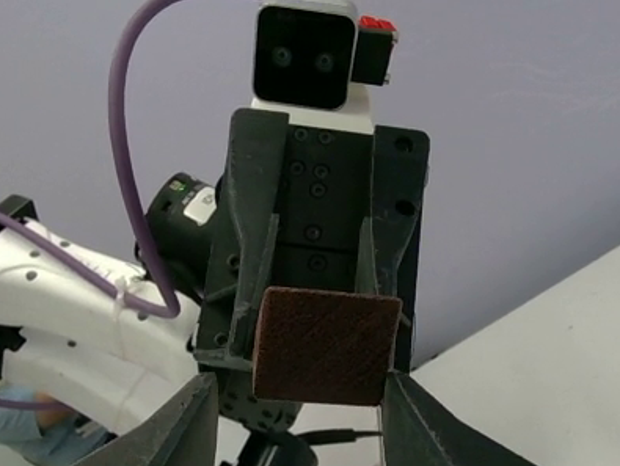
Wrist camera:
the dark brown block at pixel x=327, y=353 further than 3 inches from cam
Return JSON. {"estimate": true}
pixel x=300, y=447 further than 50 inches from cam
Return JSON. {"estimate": false}
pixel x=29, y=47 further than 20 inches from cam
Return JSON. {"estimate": true}
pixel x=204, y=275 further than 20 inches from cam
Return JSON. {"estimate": false}
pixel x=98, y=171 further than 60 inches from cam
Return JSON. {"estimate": false}
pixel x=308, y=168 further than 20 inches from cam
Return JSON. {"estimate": false}
